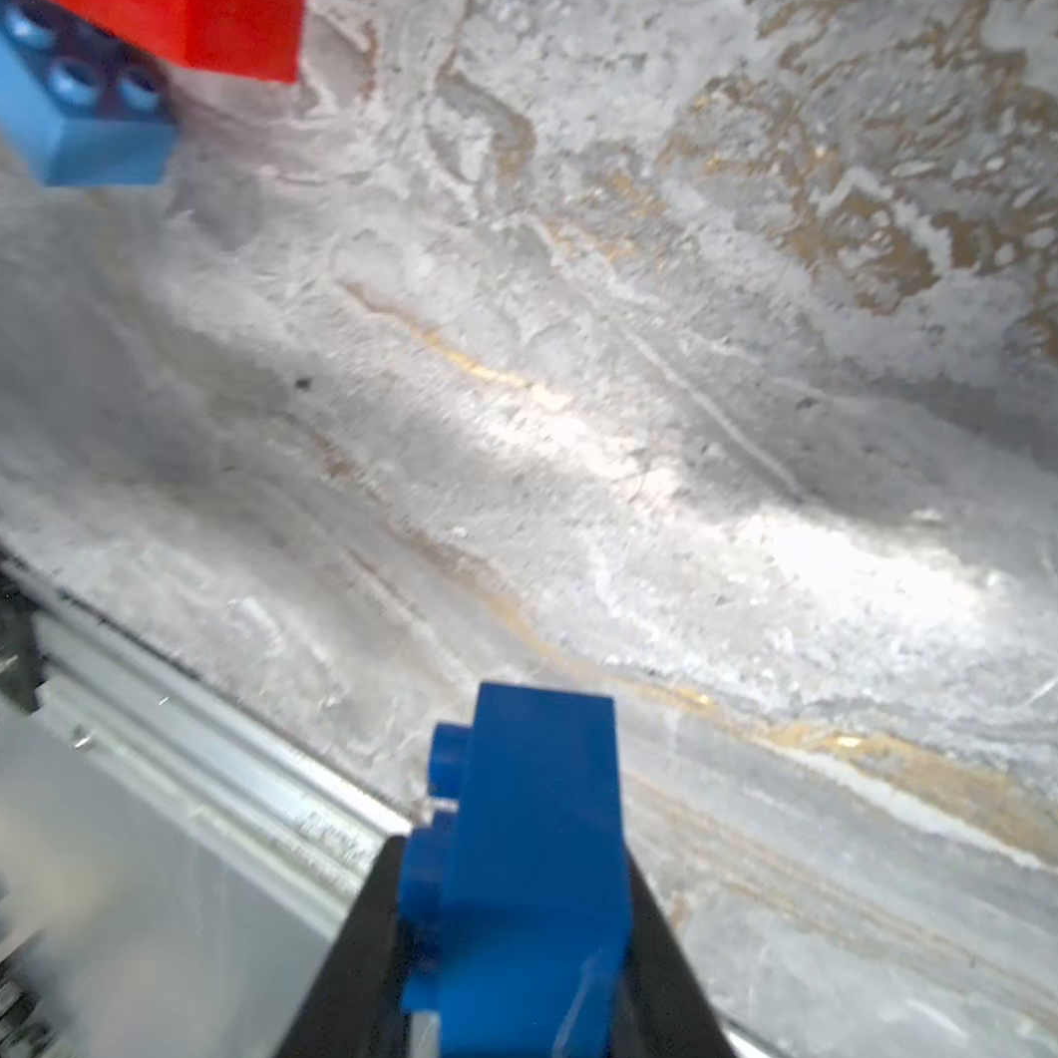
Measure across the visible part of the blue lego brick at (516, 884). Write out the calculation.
Actual size ≈ 2.5 cm
Edges: (401, 870), (629, 899)
Size in pixels = √((629 − 401)² + (899 − 870)²) = 230 px
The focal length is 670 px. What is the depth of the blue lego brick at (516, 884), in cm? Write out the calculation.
Depth = focal length × actual size ÷ size in pixels = 670 × 2.5 ÷ 230 = 7.3 cm
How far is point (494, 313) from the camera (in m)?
0.151
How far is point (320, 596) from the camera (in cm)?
21.3
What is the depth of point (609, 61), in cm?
12.2
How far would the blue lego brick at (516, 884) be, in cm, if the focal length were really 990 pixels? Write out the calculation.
Depth = focal length × actual size ÷ size in pixels = 990 × 2.5 ÷ 230 = 10.8 cm
